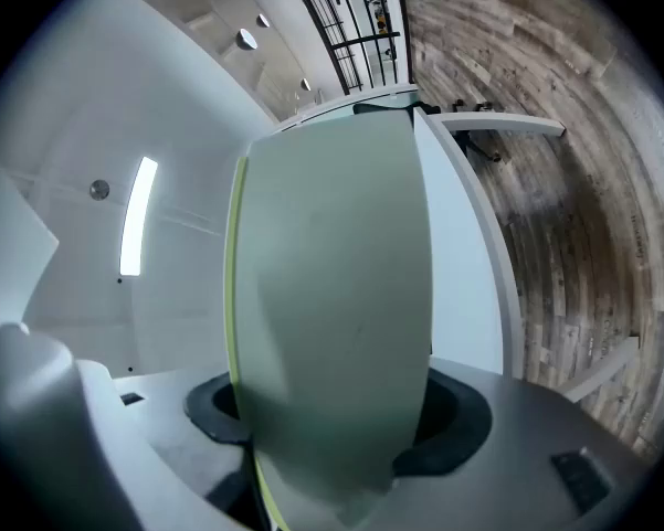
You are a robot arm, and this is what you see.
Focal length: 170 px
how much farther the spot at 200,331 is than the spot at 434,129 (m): 1.49
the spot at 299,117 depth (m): 1.86
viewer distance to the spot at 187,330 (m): 1.67
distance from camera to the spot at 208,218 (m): 2.10
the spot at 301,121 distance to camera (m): 1.88
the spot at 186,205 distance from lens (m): 1.83
